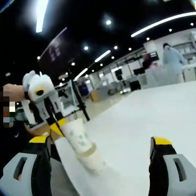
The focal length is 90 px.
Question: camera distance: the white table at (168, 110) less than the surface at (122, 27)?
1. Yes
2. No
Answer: 1

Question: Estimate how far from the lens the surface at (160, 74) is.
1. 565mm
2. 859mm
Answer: 2

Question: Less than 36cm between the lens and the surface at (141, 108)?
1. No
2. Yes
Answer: 1

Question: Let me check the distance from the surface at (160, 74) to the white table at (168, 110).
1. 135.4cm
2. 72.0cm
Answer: 2

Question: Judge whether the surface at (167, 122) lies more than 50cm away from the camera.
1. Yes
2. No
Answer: 2

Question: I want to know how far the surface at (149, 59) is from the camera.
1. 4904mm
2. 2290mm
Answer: 2

